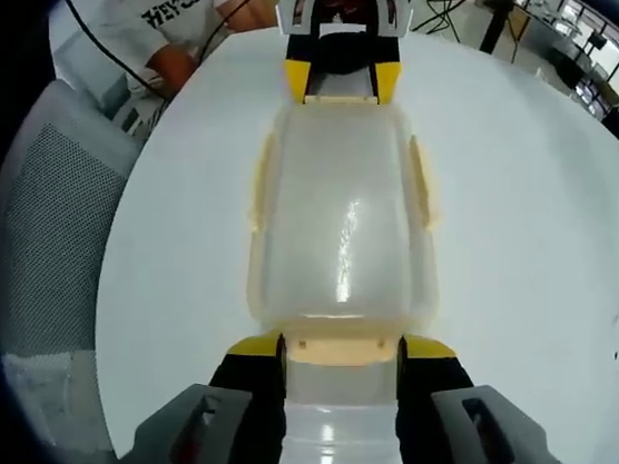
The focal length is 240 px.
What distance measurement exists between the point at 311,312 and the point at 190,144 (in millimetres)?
184

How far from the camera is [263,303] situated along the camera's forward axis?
13.6 cm

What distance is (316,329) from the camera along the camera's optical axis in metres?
0.119

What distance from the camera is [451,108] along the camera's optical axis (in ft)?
0.587

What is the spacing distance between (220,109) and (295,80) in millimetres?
92

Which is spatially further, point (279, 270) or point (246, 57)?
point (246, 57)

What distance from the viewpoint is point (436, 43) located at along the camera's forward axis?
23.7 cm

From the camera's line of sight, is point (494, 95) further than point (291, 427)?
Yes

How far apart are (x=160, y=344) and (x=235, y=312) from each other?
72 millimetres

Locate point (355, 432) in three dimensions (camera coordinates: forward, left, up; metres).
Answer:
(0.103, -0.023, -0.122)

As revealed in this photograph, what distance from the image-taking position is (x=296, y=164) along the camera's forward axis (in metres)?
0.164

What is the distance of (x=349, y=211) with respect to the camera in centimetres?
14.8

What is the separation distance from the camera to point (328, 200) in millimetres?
152

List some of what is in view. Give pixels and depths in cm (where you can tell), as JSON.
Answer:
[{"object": "grey mesh chair", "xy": [39, 219]}, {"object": "white T-shirt", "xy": [178, 12]}, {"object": "container", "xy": [342, 224], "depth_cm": 14.6}]

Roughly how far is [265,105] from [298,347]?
0.203 meters

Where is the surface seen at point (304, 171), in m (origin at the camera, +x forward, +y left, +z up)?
(0.162, 0.004, 0.042)

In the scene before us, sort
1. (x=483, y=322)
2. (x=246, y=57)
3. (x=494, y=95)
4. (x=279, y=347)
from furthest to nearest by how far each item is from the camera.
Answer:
(x=246, y=57) > (x=494, y=95) > (x=483, y=322) > (x=279, y=347)

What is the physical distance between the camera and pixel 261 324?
5.23 inches
